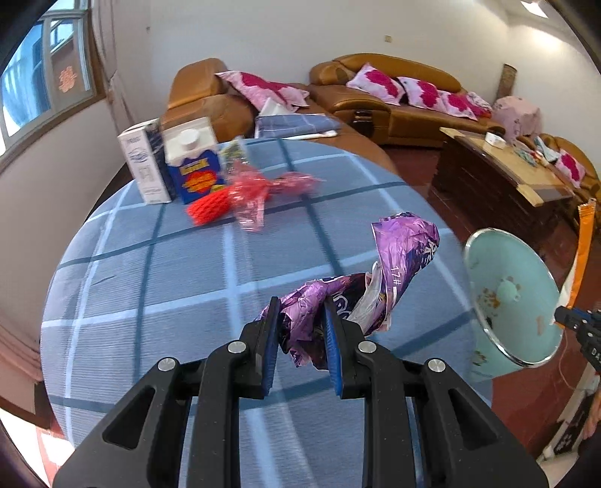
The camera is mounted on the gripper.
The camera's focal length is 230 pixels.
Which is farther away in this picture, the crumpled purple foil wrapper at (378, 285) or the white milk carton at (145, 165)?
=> the white milk carton
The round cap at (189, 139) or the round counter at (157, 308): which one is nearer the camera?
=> the round counter
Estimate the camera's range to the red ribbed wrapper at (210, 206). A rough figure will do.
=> 10 inches
